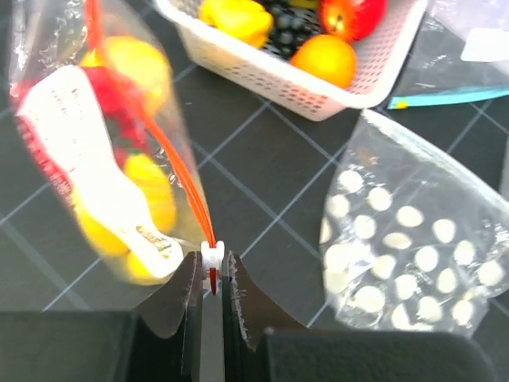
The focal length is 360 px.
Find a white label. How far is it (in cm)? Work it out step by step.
Position in the image: (487, 45)
Edge pixels: (484, 28), (484, 61)
Size in pixels = 61 - 28 = 33 px
Actual size ≈ 3.7 cm
Distance from the camera = focal length × actual size / size in pixels = 360 × 3.7 / 33 = 40.4 cm
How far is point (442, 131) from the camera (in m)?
0.47
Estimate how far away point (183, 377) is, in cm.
7.6
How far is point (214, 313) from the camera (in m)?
0.38
